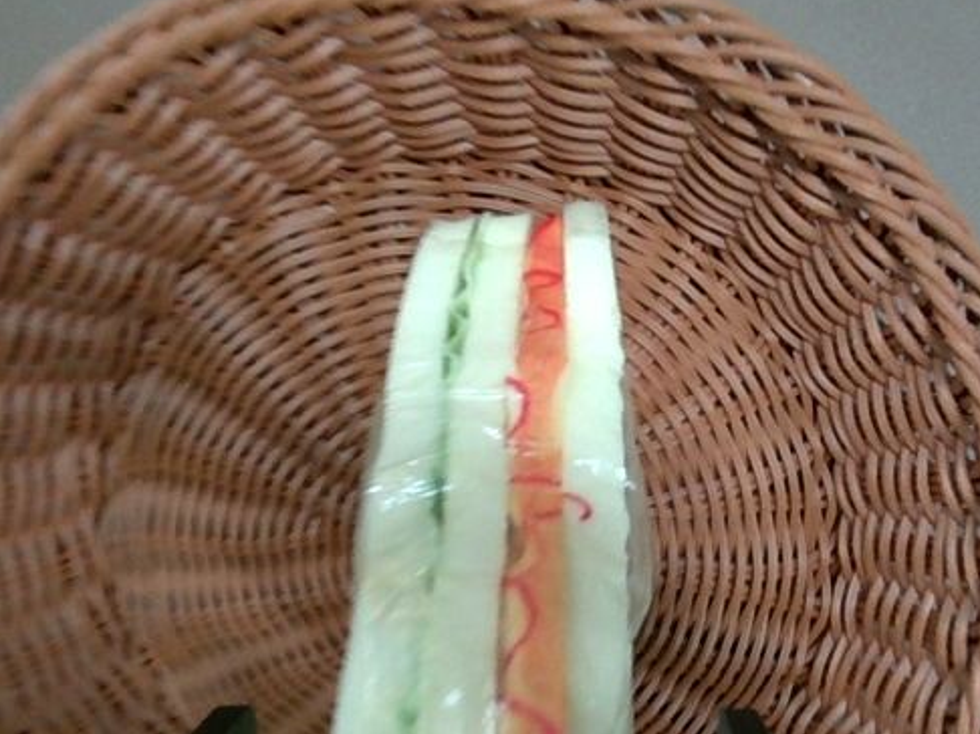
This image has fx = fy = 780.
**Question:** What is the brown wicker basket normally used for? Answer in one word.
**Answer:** Storage

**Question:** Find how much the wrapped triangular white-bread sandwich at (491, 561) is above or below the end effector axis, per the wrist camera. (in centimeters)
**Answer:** 4 up

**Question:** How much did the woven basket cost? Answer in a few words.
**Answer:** Can't tell from the photo.

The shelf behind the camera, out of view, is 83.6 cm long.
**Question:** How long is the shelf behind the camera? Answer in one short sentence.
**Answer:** The shelf is 83.6 cm long.

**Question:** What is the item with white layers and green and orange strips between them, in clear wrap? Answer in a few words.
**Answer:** A wrapped sandwich

